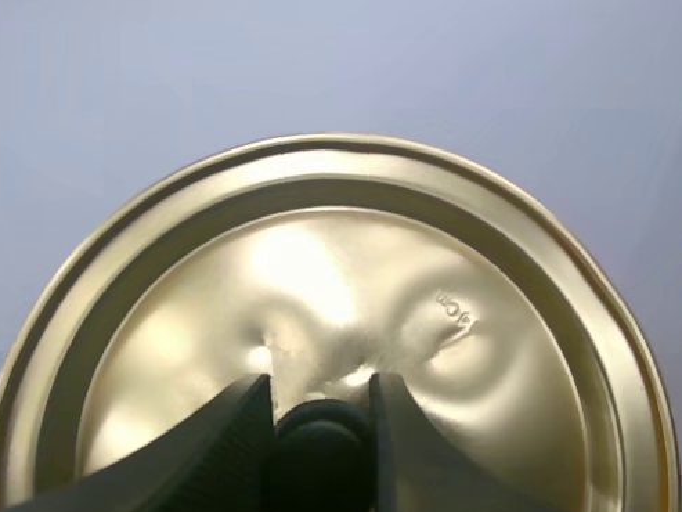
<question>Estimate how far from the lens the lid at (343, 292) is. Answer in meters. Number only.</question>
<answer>0.147</answer>
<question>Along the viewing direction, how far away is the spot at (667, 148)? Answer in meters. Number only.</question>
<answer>0.456</answer>
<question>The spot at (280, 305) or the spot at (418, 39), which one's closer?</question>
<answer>spot at (280, 305)</answer>
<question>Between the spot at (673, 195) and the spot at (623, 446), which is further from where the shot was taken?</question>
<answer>spot at (673, 195)</answer>
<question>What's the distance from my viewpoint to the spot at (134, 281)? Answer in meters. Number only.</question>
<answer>0.151</answer>
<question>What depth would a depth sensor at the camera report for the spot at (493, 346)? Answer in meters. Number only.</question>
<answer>0.142</answer>
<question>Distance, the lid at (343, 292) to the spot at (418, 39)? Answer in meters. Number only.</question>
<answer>0.325</answer>
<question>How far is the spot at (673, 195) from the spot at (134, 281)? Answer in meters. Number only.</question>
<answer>0.478</answer>
